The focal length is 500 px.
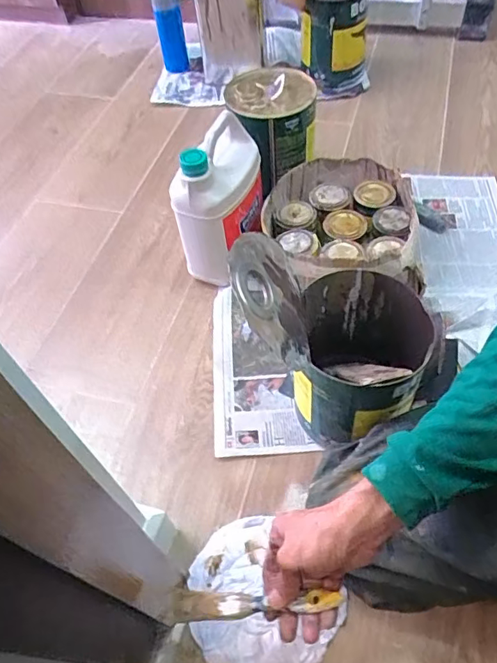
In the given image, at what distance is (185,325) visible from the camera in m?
0.861

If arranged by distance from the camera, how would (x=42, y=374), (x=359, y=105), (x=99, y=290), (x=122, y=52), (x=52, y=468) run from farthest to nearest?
(x=122, y=52)
(x=359, y=105)
(x=99, y=290)
(x=42, y=374)
(x=52, y=468)

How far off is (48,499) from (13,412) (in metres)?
0.075

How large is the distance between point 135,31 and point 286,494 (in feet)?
5.224

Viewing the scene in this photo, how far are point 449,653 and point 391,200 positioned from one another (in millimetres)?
692

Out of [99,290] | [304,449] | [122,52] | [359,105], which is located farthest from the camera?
[122,52]

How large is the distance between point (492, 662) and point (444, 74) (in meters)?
1.332

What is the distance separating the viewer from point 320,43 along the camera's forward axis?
4.045 feet

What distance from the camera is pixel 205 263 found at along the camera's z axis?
851mm

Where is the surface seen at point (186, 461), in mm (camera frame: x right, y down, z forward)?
(-88, 186, 714)

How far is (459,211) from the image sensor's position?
0.996m

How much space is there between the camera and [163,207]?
1.045m

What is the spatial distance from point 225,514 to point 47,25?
1.614 m

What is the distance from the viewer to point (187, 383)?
2.619 feet

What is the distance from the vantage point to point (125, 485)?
700mm

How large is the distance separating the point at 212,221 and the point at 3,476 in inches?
23.67

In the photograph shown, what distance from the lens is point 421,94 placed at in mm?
1289

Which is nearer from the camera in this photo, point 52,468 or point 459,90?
point 52,468

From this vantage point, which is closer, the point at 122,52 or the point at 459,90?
the point at 459,90

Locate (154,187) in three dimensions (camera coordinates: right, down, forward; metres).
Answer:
(-0.212, -0.326, 1.147)

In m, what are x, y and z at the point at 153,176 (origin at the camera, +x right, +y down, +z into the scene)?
(-0.221, -0.363, 1.189)

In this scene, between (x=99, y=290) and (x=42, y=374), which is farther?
(x=99, y=290)

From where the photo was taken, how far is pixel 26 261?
997mm
